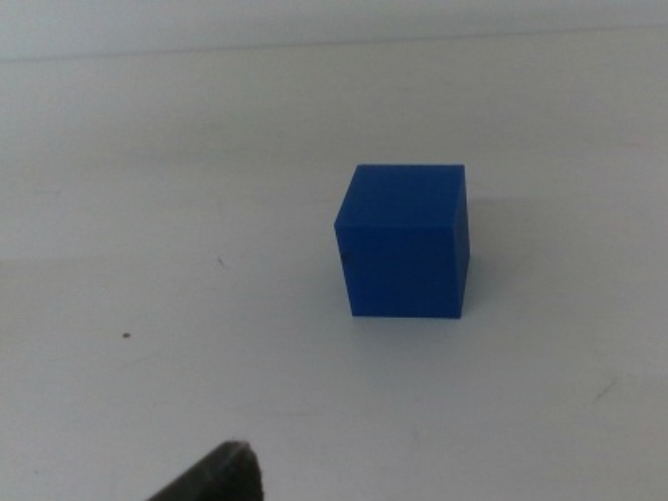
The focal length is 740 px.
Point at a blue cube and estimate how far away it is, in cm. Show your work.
Location: (401, 241)
Endpoints: (401, 164), (401, 316)
Size in the image = 316 - 164 = 152 px
Actual size ≈ 7.0 cm
Distance from the camera = focal length · actual size / size in the image = 740 · 7.0 / 152 = 34.1 cm
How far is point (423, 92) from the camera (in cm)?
53.2
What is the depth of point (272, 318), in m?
0.344
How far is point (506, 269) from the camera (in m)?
0.361
